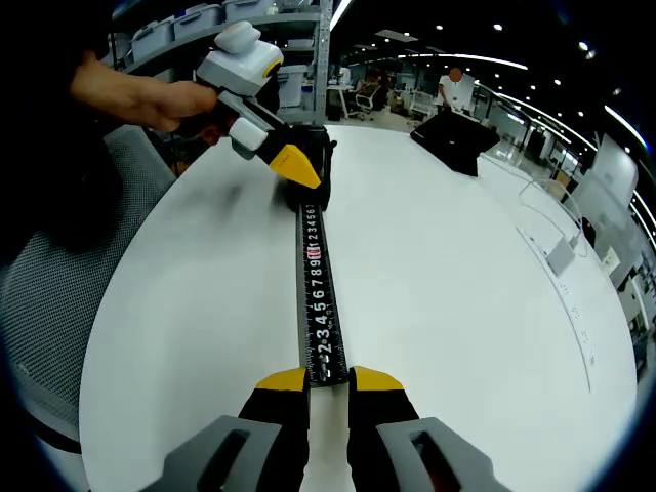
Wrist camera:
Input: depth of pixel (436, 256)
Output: 8.0 inches
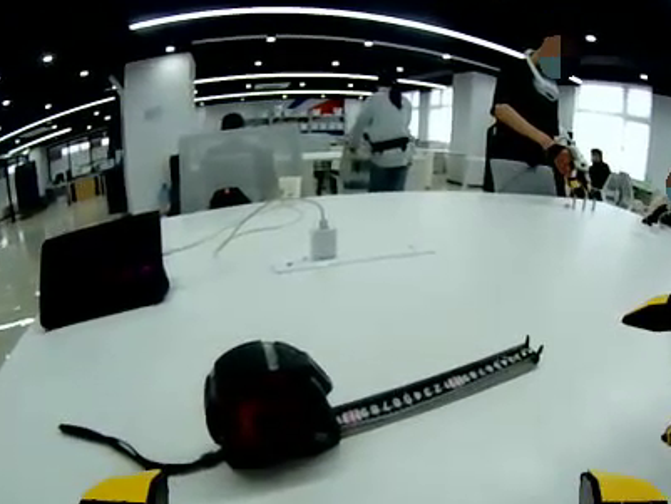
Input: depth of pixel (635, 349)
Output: 12.7 inches
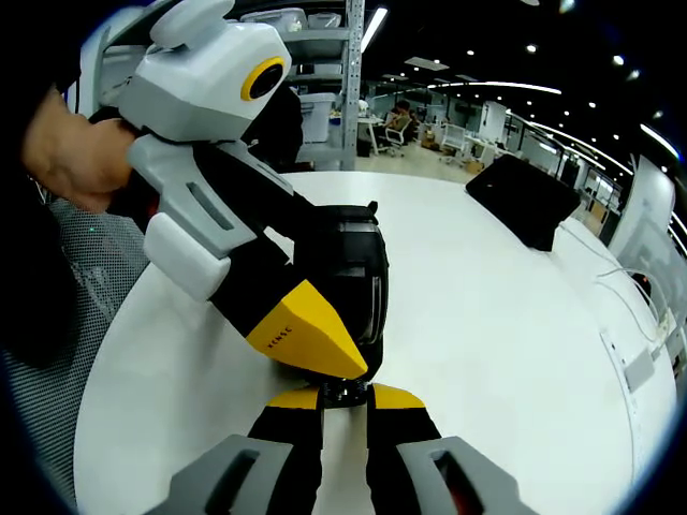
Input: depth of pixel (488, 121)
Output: 144.4 inches
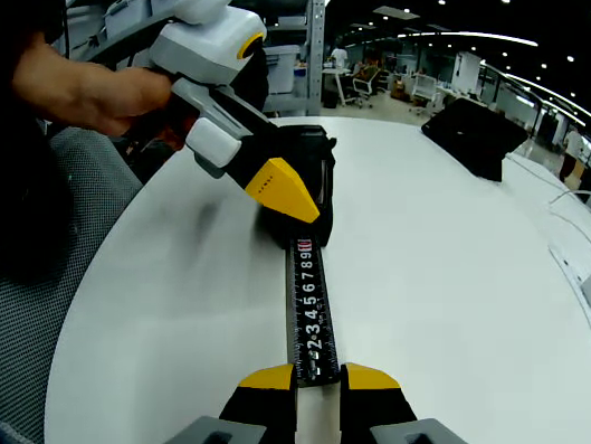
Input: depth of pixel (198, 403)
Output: 4.0 inches
